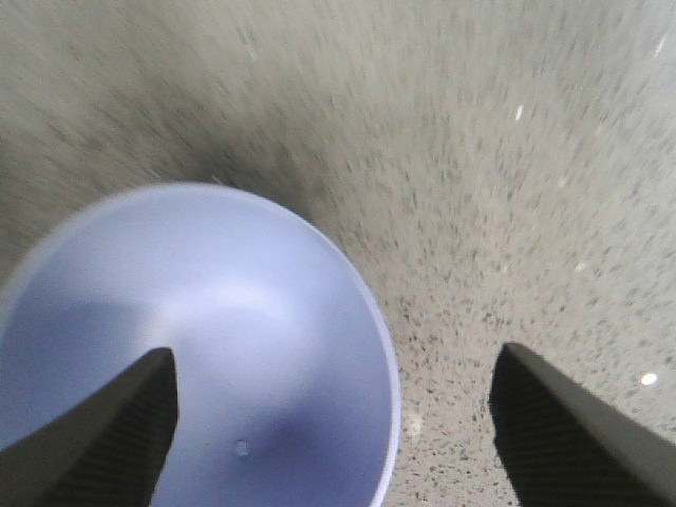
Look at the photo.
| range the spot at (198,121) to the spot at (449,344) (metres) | 0.17 |
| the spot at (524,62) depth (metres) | 0.26 |
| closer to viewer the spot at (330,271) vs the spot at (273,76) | spot at (330,271) |
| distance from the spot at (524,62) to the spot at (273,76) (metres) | 0.13 |
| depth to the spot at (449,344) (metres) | 0.24 |
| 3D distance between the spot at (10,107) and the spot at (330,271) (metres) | 0.21 |
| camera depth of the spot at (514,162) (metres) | 0.25 |
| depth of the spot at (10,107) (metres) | 0.28 |
